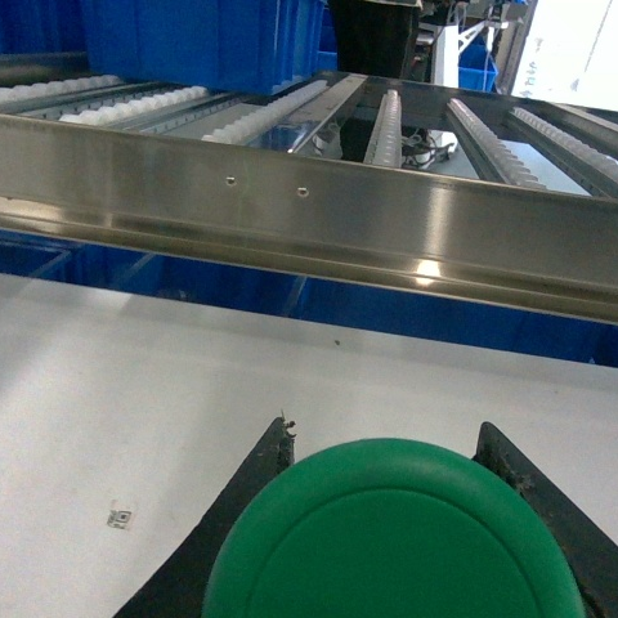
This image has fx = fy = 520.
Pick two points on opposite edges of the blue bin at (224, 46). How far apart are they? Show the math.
Physical size ≈ 43.7 cm
Opposite edges: (88, 46), (317, 46)
Size in the image = 317 − 88 = 229 px
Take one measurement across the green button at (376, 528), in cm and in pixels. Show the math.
Physical size ≈ 4.2 cm
Opposite edges: (233, 528), (546, 528)
Size in the image = 546 − 233 = 313 px
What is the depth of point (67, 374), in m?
0.424
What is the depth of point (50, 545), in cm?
31.4
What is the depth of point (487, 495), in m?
0.071
